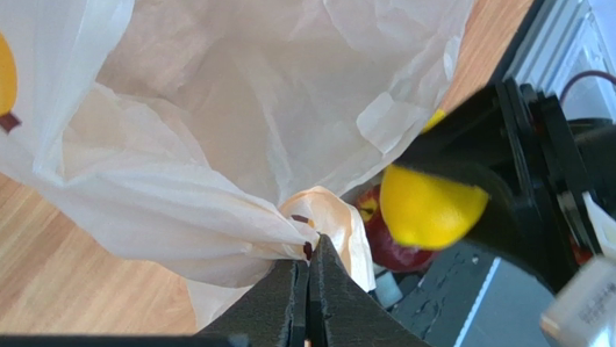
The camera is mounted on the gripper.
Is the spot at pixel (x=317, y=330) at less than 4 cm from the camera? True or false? False
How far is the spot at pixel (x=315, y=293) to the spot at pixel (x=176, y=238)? About 6.0 cm
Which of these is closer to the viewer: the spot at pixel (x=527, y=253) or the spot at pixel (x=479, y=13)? The spot at pixel (x=527, y=253)
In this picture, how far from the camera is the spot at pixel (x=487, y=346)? About 60.9 cm
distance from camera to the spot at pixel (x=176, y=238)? About 14.4 cm
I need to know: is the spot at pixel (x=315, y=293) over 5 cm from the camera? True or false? True
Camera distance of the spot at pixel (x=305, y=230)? About 13.5 cm
